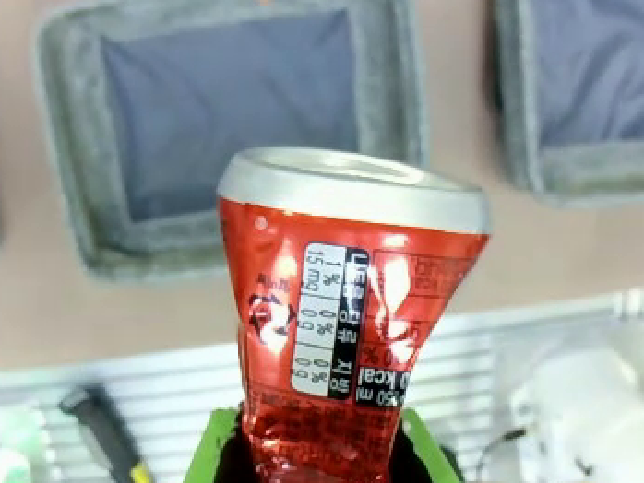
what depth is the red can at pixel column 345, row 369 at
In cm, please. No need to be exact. 11 cm
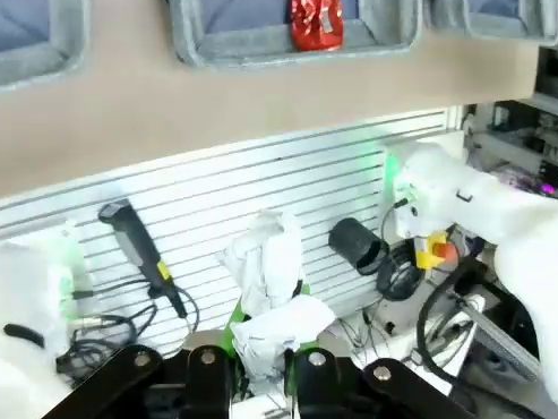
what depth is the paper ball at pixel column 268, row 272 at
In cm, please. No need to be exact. 13 cm
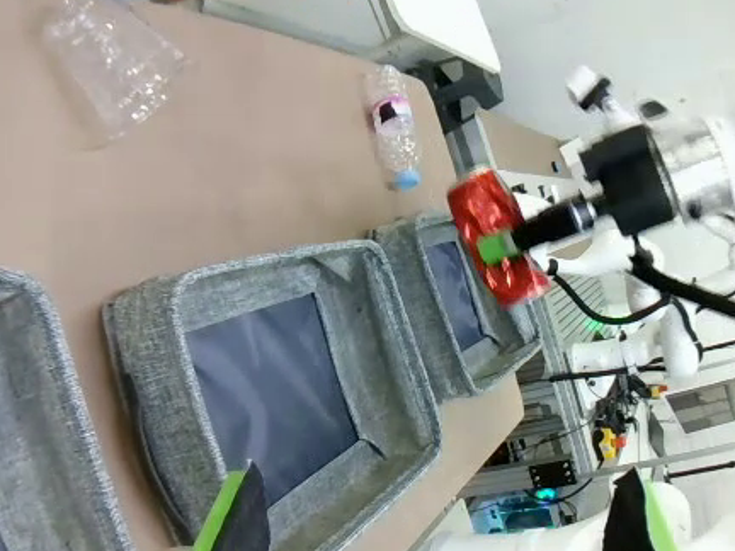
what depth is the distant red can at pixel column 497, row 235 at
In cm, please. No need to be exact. 53 cm
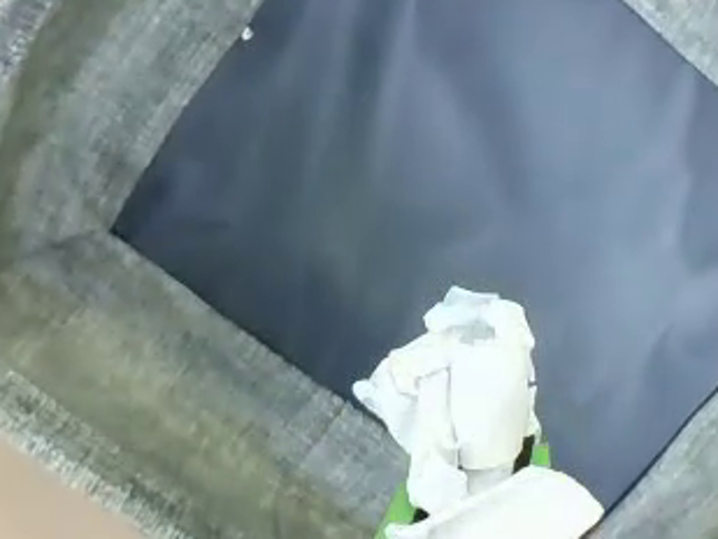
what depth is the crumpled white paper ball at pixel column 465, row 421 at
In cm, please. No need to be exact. 13 cm
